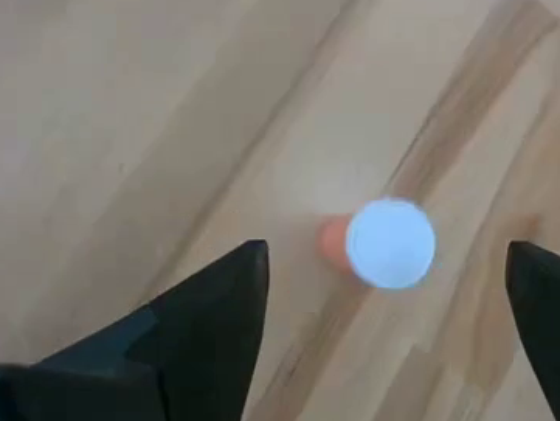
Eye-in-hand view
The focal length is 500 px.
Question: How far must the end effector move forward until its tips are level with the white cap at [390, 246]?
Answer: 1.1 inches

